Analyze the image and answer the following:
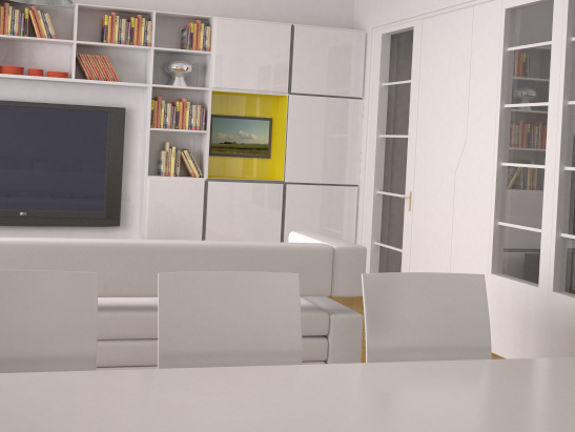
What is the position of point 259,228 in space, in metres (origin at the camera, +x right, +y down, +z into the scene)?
(-0.26, 0.11, 8.62)

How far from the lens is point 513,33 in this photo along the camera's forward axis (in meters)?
6.32

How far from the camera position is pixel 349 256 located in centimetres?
480

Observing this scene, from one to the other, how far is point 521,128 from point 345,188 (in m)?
2.84

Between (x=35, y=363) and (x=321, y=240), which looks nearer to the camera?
(x=35, y=363)

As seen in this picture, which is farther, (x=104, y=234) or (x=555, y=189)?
(x=104, y=234)

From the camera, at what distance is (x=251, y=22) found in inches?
332

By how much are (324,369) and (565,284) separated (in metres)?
3.42

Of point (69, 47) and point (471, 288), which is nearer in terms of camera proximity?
point (471, 288)

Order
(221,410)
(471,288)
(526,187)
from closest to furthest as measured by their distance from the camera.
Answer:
(221,410), (471,288), (526,187)

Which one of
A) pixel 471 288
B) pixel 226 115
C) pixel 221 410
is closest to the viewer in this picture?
pixel 221 410

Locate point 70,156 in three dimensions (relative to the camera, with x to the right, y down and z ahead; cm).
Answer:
(-191, -53, 828)

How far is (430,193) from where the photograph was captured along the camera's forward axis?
24.3 ft

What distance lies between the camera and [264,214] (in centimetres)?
862

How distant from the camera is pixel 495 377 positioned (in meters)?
2.68

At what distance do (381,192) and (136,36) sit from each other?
260 centimetres

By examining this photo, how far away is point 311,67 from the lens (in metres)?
8.63

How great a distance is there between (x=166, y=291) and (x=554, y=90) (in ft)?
11.8

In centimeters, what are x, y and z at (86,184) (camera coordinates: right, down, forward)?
(-179, -28, 835)

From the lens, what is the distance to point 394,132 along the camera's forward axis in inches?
345

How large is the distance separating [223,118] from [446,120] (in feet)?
7.92

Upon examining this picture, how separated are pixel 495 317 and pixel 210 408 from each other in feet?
14.7

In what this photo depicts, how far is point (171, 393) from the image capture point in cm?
236
